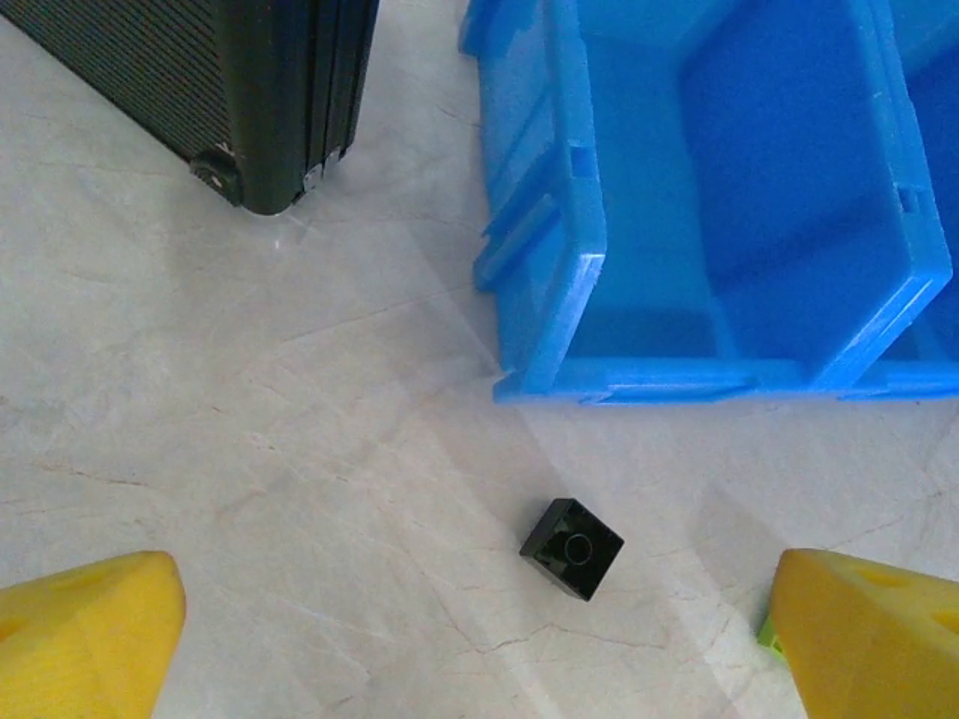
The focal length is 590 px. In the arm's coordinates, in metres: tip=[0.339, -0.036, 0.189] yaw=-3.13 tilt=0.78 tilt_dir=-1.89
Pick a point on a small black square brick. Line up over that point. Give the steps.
Small black square brick: pixel (571, 548)
Going straight down, the gripper lands at: (354, 550)
Error right in the image ≈ 0.091 m
Error up in the image ≈ -0.001 m
Image right, in the arm's axes = (cos(yaw), sin(yaw)) = (cos(-3.13), sin(-3.13)) = (-1.000, -0.012)
Image up, in the arm's axes = (-sin(yaw), cos(yaw)) = (0.012, -1.000)
Move = error right × image right + error up × image up = 0.091 × (-1.000, -0.012) + (-0.001) × (0.012, -1.000) = (-0.091, 0.000) m
New position = tip + move = (0.339, -0.036) + (-0.091, 0.000) = (0.248, -0.036) m
Length of the move = √((-0.091)² + 0.000²) = 0.091 m
Lined up to begin with (within 0.02 m)? 0.091 ≥ 0.02, so no
